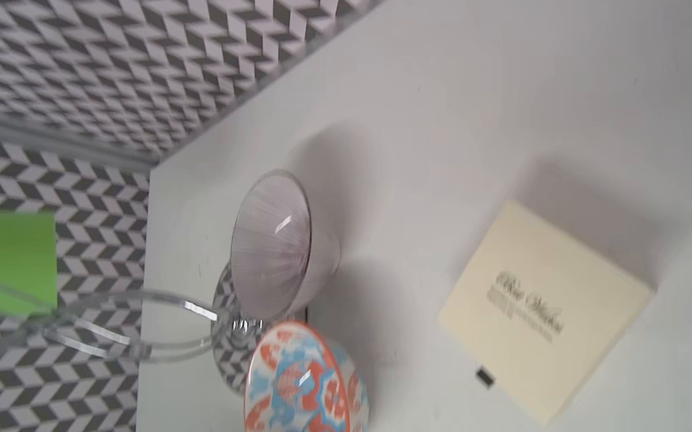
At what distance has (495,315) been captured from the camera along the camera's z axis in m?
0.187

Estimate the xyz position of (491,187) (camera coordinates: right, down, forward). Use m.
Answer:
(0.093, -0.016, 0.235)

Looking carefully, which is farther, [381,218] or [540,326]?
[381,218]

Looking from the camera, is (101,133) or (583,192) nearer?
(583,192)

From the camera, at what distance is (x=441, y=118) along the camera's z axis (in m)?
0.271

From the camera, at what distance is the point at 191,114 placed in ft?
1.829

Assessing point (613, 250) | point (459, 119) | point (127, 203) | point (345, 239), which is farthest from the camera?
point (127, 203)

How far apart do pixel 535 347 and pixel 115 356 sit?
0.681m

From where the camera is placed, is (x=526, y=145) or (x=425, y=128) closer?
(x=526, y=145)

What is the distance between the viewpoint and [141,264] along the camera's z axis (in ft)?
2.213

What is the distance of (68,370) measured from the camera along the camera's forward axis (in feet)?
1.968

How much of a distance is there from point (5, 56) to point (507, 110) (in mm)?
534

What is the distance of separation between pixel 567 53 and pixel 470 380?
0.626 ft

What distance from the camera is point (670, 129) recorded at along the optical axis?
0.181m

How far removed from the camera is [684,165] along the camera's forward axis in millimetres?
173

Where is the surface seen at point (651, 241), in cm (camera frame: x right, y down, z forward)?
(14.9, 1.2, 17.6)

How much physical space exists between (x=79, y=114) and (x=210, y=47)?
26.1 cm

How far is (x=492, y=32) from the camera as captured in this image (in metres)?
0.256

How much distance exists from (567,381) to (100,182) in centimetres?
70.4

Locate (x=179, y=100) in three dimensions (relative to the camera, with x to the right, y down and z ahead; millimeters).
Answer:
(-220, -142, 522)

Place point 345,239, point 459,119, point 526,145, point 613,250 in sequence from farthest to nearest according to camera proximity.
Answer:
point 345,239 > point 459,119 > point 526,145 > point 613,250

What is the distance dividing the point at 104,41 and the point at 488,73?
1.320 feet

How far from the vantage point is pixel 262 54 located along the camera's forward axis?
43.6cm
